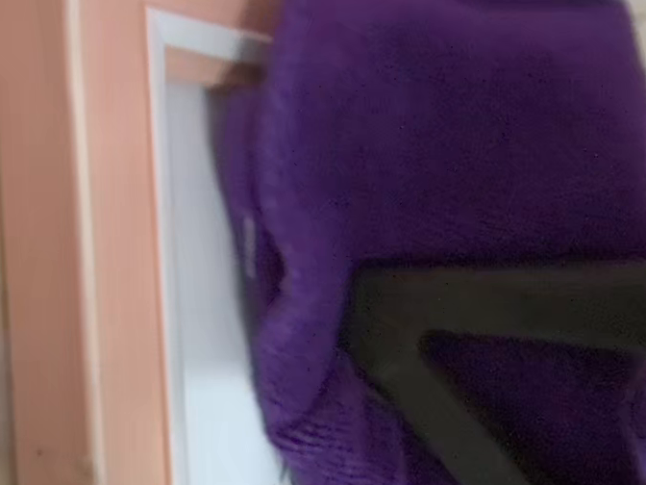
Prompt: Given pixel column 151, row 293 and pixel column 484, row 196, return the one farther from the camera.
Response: pixel column 484, row 196

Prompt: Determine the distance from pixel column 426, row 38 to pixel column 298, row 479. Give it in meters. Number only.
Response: 0.077

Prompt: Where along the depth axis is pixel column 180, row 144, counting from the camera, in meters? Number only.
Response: 0.110

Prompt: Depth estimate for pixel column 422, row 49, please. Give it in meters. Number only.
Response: 0.115

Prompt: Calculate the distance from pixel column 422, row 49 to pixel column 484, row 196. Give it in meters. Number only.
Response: 0.024

